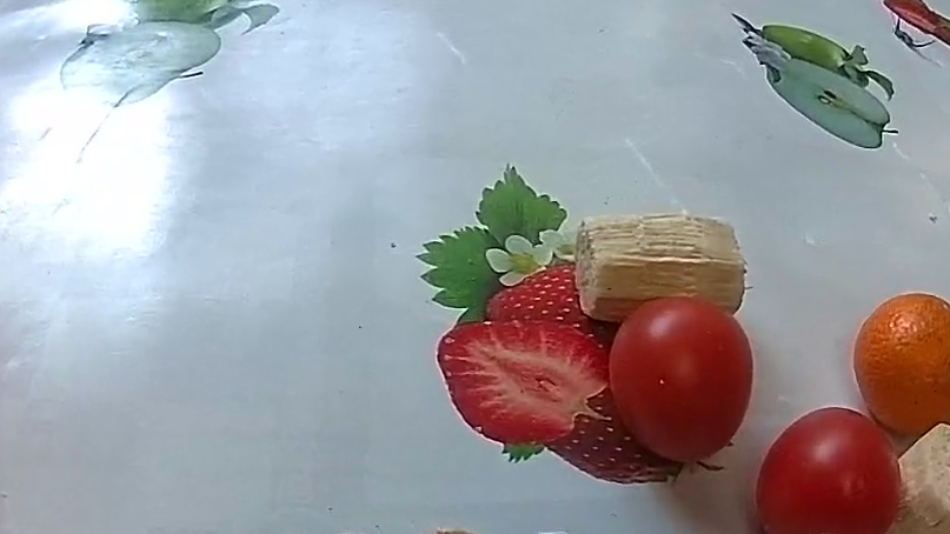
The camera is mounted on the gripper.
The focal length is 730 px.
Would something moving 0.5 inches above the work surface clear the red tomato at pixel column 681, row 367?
nope
